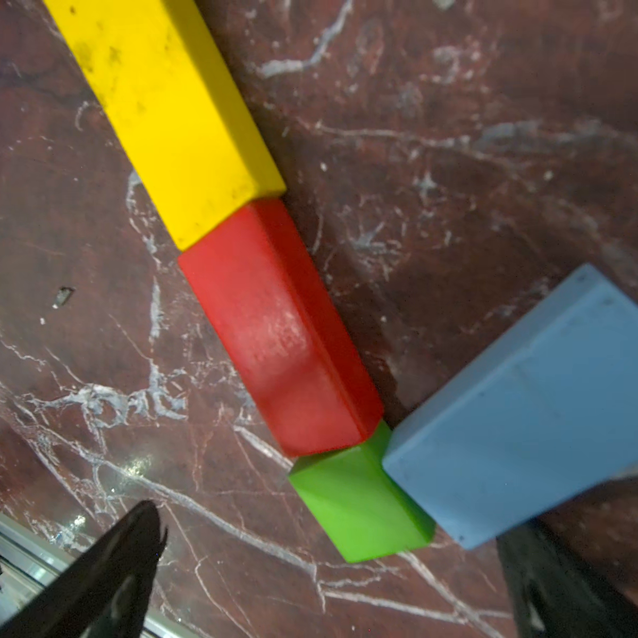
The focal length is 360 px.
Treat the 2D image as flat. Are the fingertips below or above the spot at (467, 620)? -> Above
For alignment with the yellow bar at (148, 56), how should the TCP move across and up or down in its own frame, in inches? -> Left 1.6 inches; up 3.9 inches
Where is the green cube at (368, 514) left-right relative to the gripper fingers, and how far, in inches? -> Right 0.4 inches
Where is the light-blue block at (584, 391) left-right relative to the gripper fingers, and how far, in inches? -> Right 1.8 inches
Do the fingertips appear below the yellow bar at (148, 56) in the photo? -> Yes
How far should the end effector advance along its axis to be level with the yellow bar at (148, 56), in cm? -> 3.2 centimeters
